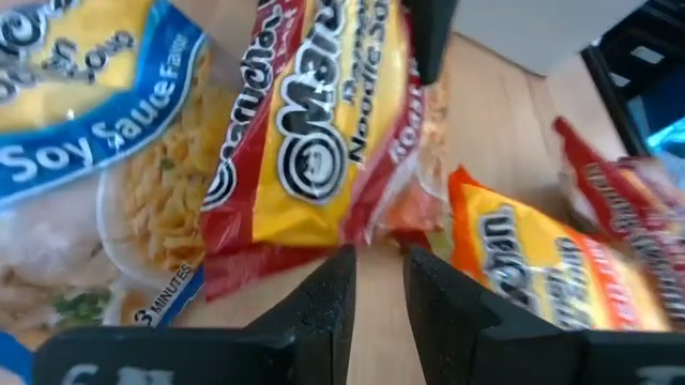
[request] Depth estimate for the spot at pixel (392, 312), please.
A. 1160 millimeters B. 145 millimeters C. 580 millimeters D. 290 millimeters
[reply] B
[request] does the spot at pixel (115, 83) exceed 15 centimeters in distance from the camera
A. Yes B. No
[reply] B
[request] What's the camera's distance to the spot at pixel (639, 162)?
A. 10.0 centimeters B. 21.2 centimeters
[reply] B
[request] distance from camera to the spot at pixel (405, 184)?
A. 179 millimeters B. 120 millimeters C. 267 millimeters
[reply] B
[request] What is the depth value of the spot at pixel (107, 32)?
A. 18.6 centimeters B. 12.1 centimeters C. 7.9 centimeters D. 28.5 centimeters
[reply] B
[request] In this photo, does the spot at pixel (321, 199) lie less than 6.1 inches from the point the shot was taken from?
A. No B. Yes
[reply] B
